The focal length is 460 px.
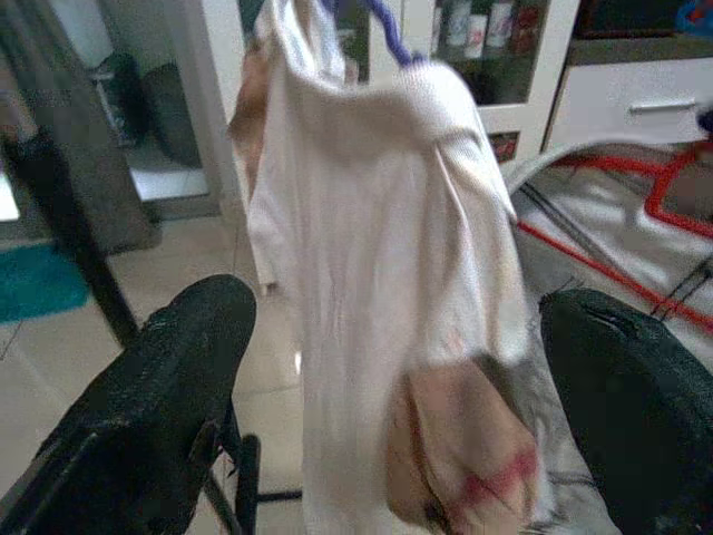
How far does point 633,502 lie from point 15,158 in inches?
14.44

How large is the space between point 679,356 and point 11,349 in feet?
4.252

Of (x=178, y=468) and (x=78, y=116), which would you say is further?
(x=78, y=116)

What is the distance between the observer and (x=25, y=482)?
0.057m

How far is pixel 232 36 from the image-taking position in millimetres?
820

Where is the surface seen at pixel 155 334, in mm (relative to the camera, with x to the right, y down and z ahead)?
(-33, 10, 71)

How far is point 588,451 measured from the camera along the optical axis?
0.083 metres

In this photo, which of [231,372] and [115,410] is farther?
[231,372]

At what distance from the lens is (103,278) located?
38.6 cm

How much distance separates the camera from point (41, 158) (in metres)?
0.306

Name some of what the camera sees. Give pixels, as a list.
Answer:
- pale shirt [379,256]

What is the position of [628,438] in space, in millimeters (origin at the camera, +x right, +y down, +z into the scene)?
(42, 27, 71)

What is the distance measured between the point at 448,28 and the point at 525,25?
0.156 metres

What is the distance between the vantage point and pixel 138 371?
6.4 cm

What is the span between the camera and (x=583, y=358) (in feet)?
0.278

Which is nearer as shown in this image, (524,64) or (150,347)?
(150,347)

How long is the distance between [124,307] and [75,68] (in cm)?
85.0

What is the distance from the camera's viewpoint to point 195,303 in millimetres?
79
